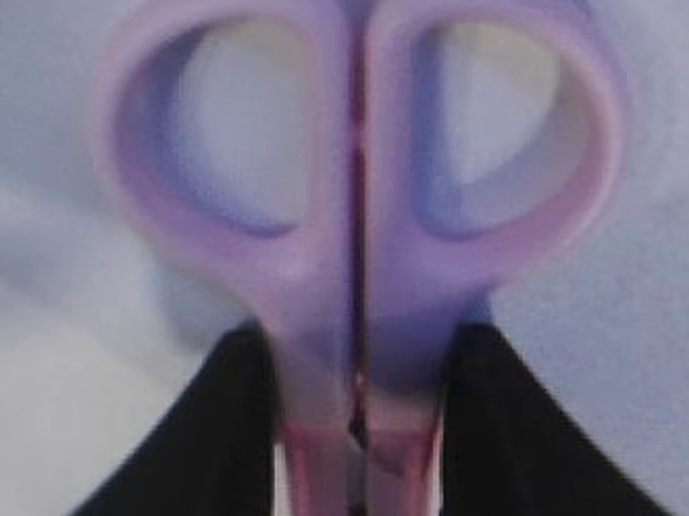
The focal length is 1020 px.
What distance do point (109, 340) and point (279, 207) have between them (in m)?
0.030

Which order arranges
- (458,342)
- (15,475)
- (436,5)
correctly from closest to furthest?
1. (436,5)
2. (458,342)
3. (15,475)

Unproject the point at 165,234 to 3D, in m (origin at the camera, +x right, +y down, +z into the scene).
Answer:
(-0.019, -0.003, 0.107)

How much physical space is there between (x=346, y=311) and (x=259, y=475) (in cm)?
1.8

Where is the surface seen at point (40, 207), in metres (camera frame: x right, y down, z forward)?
(-0.033, -0.006, 0.112)

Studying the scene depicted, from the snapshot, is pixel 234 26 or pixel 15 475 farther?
pixel 15 475

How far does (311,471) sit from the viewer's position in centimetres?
12.3

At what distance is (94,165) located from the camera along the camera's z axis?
4.22 inches

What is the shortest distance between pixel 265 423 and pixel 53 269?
0.102 feet

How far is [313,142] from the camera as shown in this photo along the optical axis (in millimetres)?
100

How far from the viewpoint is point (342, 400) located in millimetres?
116

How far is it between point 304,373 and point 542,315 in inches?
1.09

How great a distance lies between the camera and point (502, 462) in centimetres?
9.0

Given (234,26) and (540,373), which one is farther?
(540,373)

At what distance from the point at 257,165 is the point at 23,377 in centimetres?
4.4

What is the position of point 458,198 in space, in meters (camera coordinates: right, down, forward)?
(0.012, -0.006, 0.108)

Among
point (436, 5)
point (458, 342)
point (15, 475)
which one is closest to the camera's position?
point (436, 5)

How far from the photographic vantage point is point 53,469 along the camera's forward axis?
13.6 centimetres

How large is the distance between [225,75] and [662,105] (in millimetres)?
44

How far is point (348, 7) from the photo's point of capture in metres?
0.096

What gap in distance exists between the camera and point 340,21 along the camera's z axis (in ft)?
0.305

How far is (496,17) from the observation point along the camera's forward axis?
0.307ft
